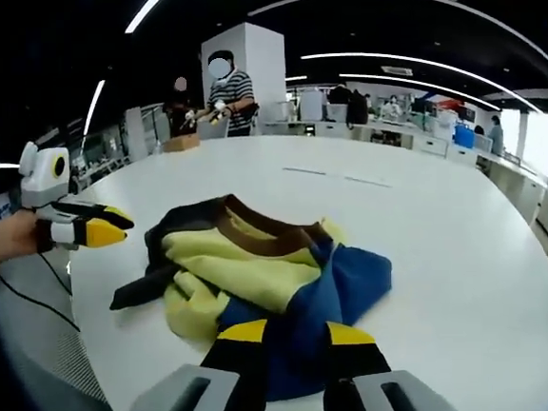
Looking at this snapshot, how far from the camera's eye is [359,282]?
163 mm

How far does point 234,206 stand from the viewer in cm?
24.0

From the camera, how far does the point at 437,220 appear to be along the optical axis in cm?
25.8

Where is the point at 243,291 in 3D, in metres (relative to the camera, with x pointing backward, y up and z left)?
(-0.146, -0.067, 0.025)

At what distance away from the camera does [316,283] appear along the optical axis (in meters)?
0.136

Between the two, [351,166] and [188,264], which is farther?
[351,166]

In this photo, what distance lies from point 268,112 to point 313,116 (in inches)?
27.42

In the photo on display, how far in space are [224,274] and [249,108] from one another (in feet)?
5.408

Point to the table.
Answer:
(475, 267)

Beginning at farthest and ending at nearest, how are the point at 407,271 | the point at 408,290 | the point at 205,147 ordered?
1. the point at 205,147
2. the point at 407,271
3. the point at 408,290

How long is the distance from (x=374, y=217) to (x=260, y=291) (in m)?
0.231

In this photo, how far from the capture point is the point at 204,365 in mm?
58

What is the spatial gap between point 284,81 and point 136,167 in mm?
3123

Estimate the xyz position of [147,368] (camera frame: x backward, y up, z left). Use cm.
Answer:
(-10.8, -13.8, 11.9)

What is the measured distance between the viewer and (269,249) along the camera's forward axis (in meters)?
0.189

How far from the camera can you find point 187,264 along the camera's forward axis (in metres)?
0.193

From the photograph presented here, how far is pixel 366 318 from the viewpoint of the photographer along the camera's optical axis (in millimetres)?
141

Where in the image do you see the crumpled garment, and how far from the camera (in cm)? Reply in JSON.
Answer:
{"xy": [264, 282], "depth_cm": 14.4}

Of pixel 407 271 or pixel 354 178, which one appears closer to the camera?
pixel 407 271
